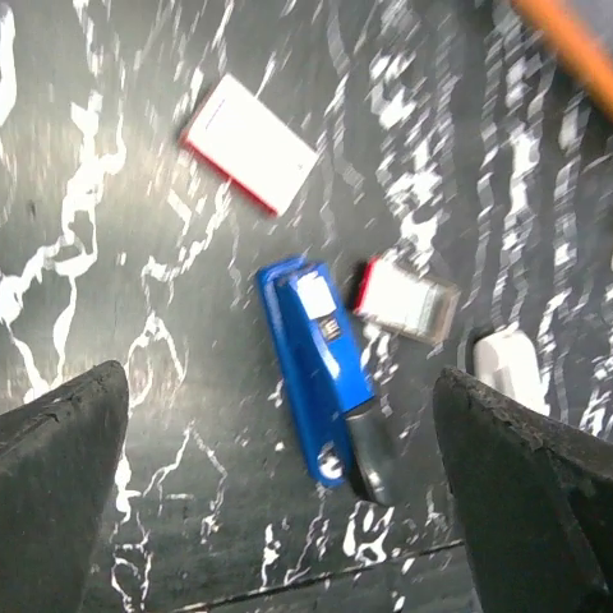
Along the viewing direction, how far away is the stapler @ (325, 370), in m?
0.306 m.
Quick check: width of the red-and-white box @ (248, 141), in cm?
4.5 cm.
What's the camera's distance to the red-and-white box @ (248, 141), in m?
0.295 m.
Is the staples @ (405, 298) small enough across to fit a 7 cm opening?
Yep.
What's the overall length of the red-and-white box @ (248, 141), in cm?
7.0 cm.
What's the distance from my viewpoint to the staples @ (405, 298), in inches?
14.8 in.
